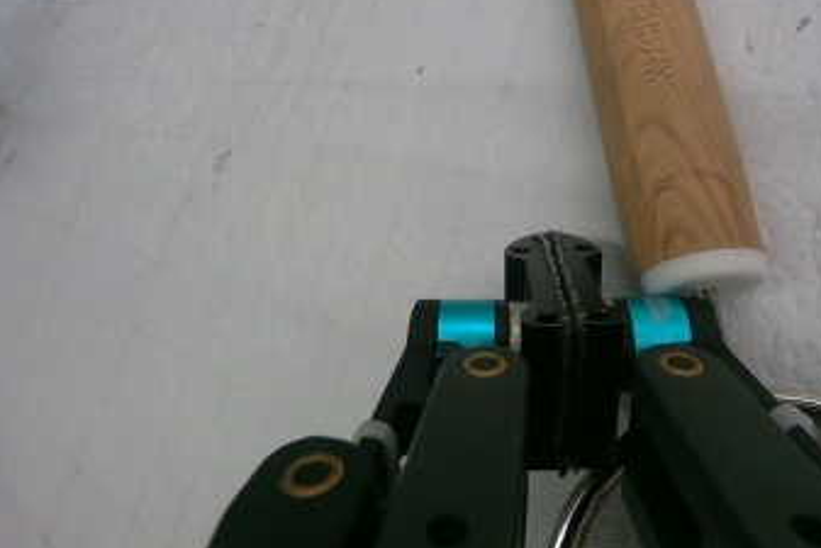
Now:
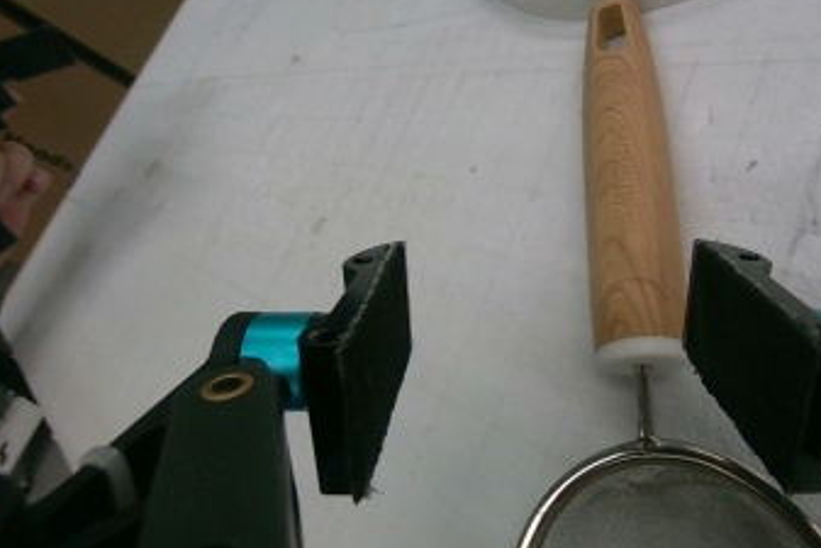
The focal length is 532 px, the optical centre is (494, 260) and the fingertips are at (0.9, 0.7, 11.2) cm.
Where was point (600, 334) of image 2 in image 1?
[647, 252]
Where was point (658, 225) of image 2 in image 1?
[711, 100]
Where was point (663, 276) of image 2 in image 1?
[729, 166]
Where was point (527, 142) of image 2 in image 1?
[491, 26]
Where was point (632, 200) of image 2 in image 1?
[670, 69]
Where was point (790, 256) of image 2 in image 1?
out of view
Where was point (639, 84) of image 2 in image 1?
out of view
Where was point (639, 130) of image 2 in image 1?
out of view
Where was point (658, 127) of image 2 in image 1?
out of view
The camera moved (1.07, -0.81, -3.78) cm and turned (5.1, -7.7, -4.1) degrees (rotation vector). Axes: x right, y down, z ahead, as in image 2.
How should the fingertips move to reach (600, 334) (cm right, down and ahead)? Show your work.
Match in image 1: (647, 252)
Lens distortion: small
With the camera's turn undone = (647, 252) rotated by (-5.1, 7.7, 4.1) degrees = (727, 314)
Parallax in x = 727 - 600 = 127 px
Pixels from centre = 727 - 494 = 233 px
Depth = (focal length * move right - pixels from centre * move ahead) / parallax = (532 * 1.07 - 233 * (-3.78)) / 127 = (569.24 - (-880.74)) / 127 = 1449.98 / 127 = 11.4 cm
Right of the camera = (x - centre x) * depth / focal length = (600 - 494) * 11.4 / 532 = 2.3 cm
Down from the camera = (y - centre y) * depth / focal length = (334 - 260) * 11.4 / 532 = 1.6 cm
Offset = (right, down, depth) - fingertips = (2.3, 1.6, 11.4) - (0.9, 0.7, 11.2) = (1.4, 0.9, 0.2) cm
Between the fingers? yes
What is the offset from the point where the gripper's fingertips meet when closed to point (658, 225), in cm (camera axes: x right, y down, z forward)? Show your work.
Match in image 1: (711, 100)
Lens distortion: small
With the camera's turn undone = (711, 100) rotated by (-5.1, 7.7, 4.1) degrees = (804, 161)
Parallax in x = 804 - 658 = 146 px
Pixels from centre = 804 - 494 = 310 px
Depth = (focal length * move right - pixels from centre * move ahead) / parallax = (532 * 1.07 - 310 * (-3.78)) / 146 = (569.24 - (-1171.8)) / 146 = 1741.04 / 146 = 11.9 cm
Right of the camera = (x - centre x) * depth / focal length = (658 - 494) * 11.9 / 532 = 3.7 cm
Down from the camera = (y - centre y) * depth / focal length = (225 - 260) * 11.9 / 532 = -0.8 cm
Offset = (right, down, depth) - fingertips = (3.7, -0.8, 11.9) - (0.9, 0.7, 11.2) = (2.8, -1.5, 0.7) cm
Between the fingers? maybe
